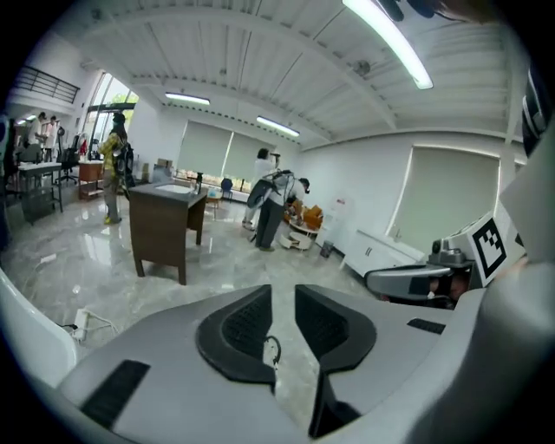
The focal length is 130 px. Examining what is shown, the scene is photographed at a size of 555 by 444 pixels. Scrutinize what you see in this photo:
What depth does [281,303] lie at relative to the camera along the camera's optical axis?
43.64 inches

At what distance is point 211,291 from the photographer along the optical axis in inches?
38.94

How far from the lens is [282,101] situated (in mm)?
2320

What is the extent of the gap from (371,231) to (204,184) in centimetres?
524.5

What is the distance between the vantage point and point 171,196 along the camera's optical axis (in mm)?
732

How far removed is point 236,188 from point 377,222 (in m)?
4.813

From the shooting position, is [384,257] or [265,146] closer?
[384,257]

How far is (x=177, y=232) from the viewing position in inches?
31.11

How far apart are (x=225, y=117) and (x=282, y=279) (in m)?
5.196

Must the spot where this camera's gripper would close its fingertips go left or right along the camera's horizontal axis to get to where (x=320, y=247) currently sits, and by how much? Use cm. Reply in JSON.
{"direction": "right", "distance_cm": 87.2}

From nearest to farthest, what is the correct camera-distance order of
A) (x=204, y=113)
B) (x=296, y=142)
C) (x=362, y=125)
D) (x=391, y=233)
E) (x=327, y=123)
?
1. (x=391, y=233)
2. (x=362, y=125)
3. (x=327, y=123)
4. (x=204, y=113)
5. (x=296, y=142)

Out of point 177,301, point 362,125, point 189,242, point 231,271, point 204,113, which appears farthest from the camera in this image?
point 204,113

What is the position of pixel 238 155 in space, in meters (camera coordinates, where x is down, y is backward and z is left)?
(-2.475, -4.511, 1.620)

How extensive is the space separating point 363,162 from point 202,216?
3.194m

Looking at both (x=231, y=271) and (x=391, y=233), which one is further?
(x=391, y=233)

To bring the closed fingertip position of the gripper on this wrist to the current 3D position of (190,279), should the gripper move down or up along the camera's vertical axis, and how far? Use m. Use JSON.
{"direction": "down", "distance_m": 0.493}

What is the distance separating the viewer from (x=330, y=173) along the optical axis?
3370 millimetres

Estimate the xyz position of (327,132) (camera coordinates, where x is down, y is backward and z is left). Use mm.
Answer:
(-2496, -3151, -1273)

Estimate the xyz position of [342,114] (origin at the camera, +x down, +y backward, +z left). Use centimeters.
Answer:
(-227.4, -217.0, -127.5)

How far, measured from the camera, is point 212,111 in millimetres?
3289

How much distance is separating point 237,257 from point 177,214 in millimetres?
1012

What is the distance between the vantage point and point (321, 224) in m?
3.358

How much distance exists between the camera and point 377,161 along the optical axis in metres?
2.164

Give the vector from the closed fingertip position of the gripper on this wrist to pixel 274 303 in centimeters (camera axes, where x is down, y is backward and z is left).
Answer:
(71.2, -97.9, 7.6)

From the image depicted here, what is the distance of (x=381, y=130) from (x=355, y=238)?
222.6 cm

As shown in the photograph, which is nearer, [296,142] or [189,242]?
[189,242]

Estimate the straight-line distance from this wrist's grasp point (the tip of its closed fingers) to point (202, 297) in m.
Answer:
1.192
